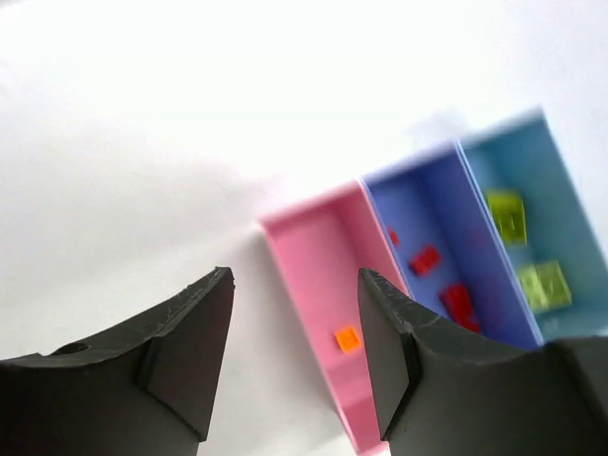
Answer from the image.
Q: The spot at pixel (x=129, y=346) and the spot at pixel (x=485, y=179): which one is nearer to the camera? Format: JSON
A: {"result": "spot at pixel (x=129, y=346)"}
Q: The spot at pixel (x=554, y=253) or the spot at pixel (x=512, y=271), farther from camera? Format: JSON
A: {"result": "spot at pixel (x=554, y=253)"}
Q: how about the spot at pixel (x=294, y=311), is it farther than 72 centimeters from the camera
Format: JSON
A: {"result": false}
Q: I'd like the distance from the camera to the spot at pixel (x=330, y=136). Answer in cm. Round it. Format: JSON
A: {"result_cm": 33}
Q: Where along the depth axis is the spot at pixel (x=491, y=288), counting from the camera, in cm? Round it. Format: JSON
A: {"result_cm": 29}
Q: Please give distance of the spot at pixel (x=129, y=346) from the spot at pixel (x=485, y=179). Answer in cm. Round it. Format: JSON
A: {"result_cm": 34}
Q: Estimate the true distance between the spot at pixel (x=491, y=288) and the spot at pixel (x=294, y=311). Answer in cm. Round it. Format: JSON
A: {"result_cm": 15}
